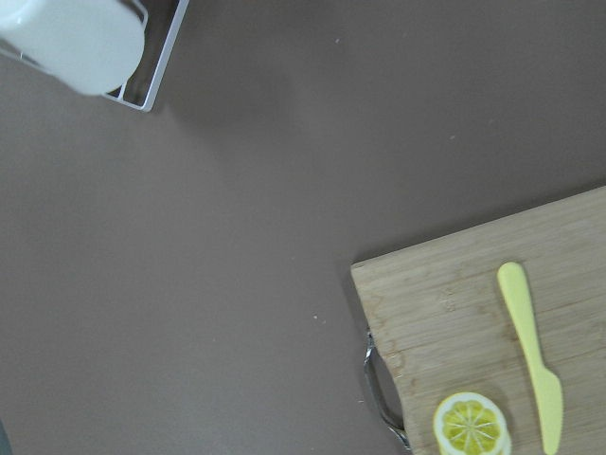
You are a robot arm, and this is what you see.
Which has more distance from the camera: the surface at [103, 389] or the surface at [540, 38]? Use a full sentence. -> Of the surface at [540, 38] and the surface at [103, 389], the one with the larger depth is the surface at [103, 389].
which one closer to camera, the surface at [57, 172] or the surface at [125, 16]? Use a full sentence. -> Looking at the surface at [57, 172] and the surface at [125, 16], what sits nearer the lens is the surface at [125, 16].
Camera-to-surface at [240, 167] range? Use a full sentence. -> The surface at [240, 167] is at a depth of 41.0 cm.
